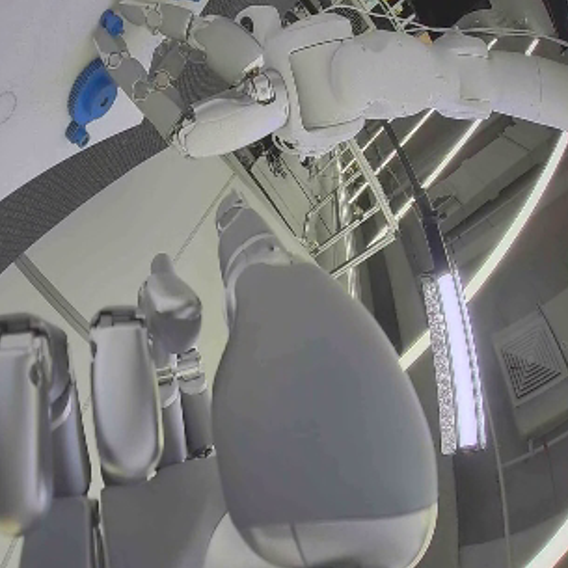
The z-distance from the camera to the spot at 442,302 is 0.595 m.
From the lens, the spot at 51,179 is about 0.206 m away.
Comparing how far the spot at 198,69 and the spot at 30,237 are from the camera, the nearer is the spot at 30,237.
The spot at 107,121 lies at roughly 0.246 m from the camera.
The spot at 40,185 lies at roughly 0.190 m from the camera.
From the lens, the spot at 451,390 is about 0.513 m away.
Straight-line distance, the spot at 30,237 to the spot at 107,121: 0.170 m.
